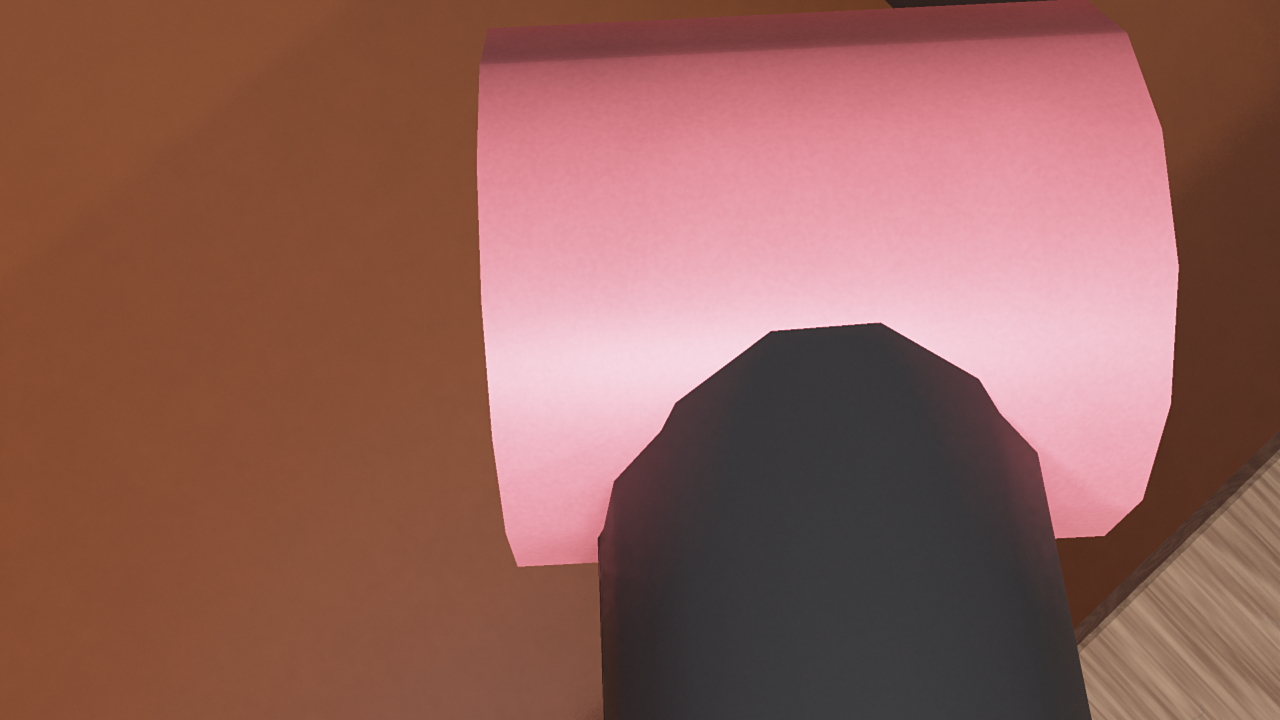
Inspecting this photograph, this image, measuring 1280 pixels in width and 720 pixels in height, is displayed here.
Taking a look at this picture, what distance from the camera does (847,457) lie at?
0.160 m

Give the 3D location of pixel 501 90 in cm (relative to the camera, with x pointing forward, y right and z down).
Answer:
(17.7, -1.7, -3.4)

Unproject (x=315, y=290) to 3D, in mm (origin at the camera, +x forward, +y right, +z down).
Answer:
(1462, -333, -71)

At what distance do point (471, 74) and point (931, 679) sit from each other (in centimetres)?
141.4

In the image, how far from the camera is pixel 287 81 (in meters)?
1.504

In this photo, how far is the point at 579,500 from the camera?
179 millimetres

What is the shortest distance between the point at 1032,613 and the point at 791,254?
0.049 meters

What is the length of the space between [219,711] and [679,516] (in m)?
1.330

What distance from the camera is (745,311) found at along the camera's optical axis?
0.168m

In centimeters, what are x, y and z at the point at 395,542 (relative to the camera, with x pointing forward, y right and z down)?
(141.6, -24.3, 18.1)

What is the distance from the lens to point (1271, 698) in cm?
52.2

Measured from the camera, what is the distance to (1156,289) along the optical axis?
0.168 meters

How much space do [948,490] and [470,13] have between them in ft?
4.680

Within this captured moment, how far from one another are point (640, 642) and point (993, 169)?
0.070m

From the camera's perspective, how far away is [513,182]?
0.556 feet

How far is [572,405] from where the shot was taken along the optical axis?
0.560 ft

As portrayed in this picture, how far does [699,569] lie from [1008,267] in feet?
0.167

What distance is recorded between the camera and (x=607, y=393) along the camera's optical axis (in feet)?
0.559
